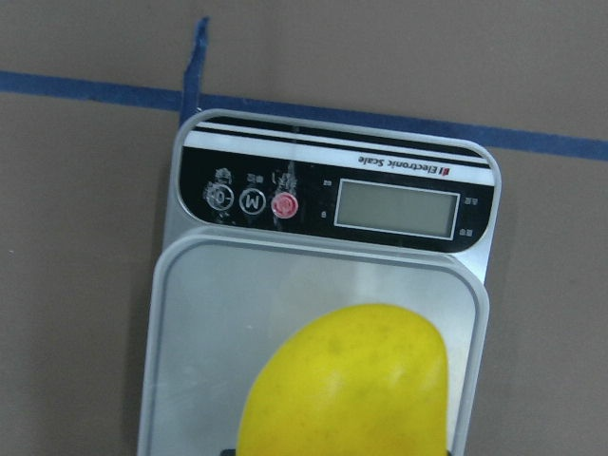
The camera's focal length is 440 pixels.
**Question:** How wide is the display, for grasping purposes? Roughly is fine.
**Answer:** Around 2 centimeters

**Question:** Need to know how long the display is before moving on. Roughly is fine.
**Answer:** Around 5 centimeters

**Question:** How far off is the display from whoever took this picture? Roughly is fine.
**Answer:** Around 20 centimeters

